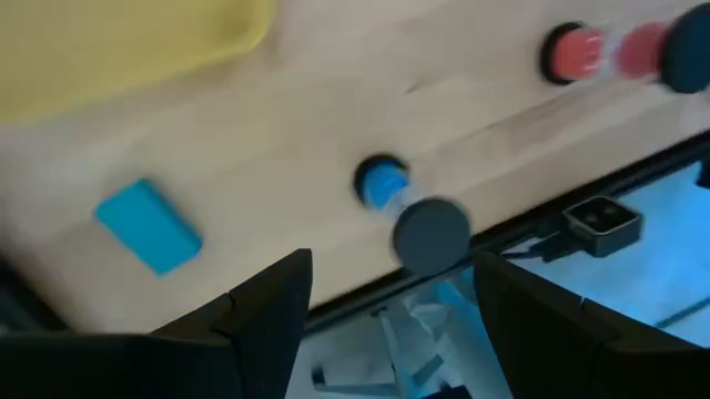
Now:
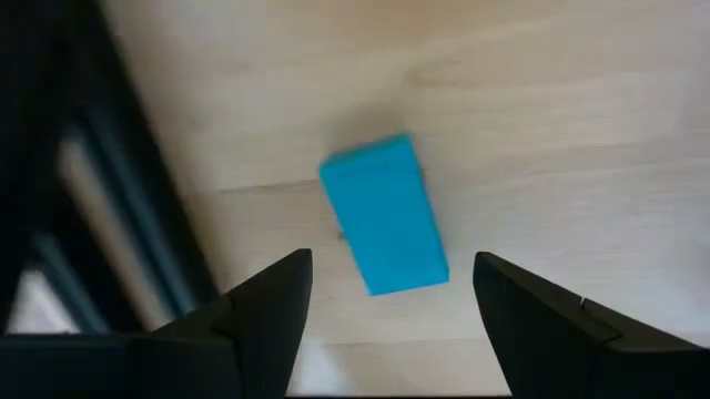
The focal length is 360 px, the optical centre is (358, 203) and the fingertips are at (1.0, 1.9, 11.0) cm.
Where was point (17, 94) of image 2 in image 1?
out of view
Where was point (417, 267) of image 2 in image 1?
[176, 250]
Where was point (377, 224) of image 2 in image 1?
[141, 231]
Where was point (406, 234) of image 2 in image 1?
[161, 231]
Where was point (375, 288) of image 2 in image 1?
[159, 270]
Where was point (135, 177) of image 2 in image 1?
out of view
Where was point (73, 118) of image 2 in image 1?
out of view
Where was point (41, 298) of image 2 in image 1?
out of view
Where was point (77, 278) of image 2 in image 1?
out of view
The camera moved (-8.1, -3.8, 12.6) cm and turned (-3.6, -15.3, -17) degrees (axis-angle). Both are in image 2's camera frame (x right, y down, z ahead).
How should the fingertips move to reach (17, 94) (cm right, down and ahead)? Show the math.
Match in image 1: out of view, so can't triangulate
Depth ≈ 10.1 cm
Right of the camera = (x - centre x) * depth / focal length = (17 - 358) * 10.1 / 360 = -9.6 cm
Down from the camera = (y - centre y) * depth / focal length = (94 - 203) * 10.1 / 360 = -3.1 cm
From the fingertips = (right, down, depth) - fingertips = (-9.6, -3.1, 10.1) - (1.0, 1.9, 11.0) = (-10.6, -5.0, -0.9) cm
Between the fingers? no
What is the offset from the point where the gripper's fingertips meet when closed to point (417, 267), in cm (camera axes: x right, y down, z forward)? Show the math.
Match in image 1: (176, 250)
Lens distortion: small
With the camera's turn undone = (176, 250) rotated by (3.6, 15.3, 17) degrees = (282, 187)
Disparity in x = 282 - 417 = -135 px
Pixels from centre = 282 - 358 = -76 px
Depth = (focal length * move right - pixels from centre * move ahead) / disparity = (360 * (-8.1) - (-76) * 12.6) / (-135) = (-2916 - (-957.6)) / (-135) = -1958.4 / (-135) = 14.5 cm
Right of the camera = (x - centre x) * depth / focal length = (417 - 358) * 14.5 / 360 = 2.4 cm
Down from the camera = (y - centre y) * depth / focal length = (267 - 203) * 14.5 / 360 = 2.6 cm
From the fingertips = (right, down, depth) - fingertips = (2.4, 2.6, 14.5) - (1.0, 1.9, 11.0) = (1.4, 0.7, 3.5) cm
Between the fingers? no
